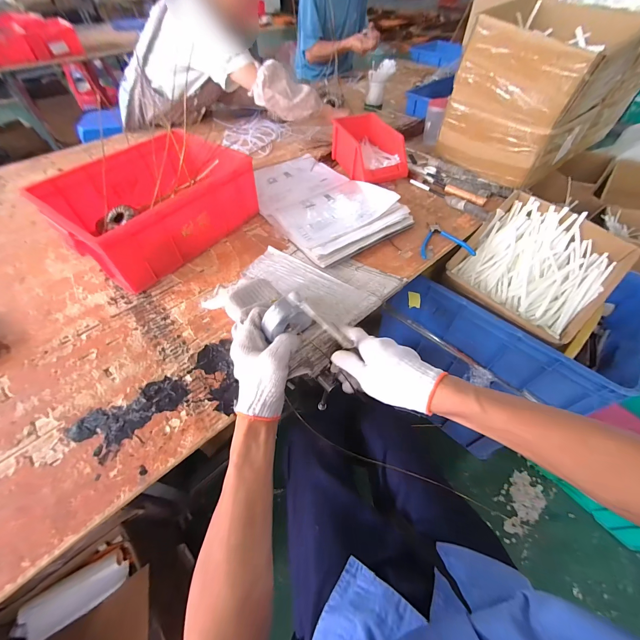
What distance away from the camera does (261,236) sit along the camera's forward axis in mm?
746

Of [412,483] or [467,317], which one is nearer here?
[412,483]

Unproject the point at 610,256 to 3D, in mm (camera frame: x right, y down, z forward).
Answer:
(731, -160, 740)

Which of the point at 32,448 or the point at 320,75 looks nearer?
the point at 32,448

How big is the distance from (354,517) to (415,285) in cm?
57.8

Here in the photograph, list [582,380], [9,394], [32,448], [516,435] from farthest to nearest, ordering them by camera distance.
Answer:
1. [582,380]
2. [9,394]
3. [32,448]
4. [516,435]

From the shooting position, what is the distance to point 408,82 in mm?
1481

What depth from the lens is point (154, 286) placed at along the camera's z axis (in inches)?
25.62

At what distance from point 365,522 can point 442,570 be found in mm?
125

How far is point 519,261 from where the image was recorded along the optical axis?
79.7cm

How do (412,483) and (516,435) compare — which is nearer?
(516,435)

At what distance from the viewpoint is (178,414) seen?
479 mm

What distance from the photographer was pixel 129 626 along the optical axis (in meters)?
0.618

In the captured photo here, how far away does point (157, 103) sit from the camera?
1.020 metres

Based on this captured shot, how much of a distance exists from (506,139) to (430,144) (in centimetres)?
25.8

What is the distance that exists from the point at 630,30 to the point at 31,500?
1529mm

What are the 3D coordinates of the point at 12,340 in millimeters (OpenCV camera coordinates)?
(-580, 38, 556)

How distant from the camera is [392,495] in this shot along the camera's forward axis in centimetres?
55.2

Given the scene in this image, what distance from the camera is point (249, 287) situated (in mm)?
491

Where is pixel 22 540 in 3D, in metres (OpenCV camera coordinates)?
(-0.382, 0.283, 0.377)

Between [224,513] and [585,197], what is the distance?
6.095ft

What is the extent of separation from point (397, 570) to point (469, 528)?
152 mm

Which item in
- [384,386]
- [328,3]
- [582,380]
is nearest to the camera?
[384,386]
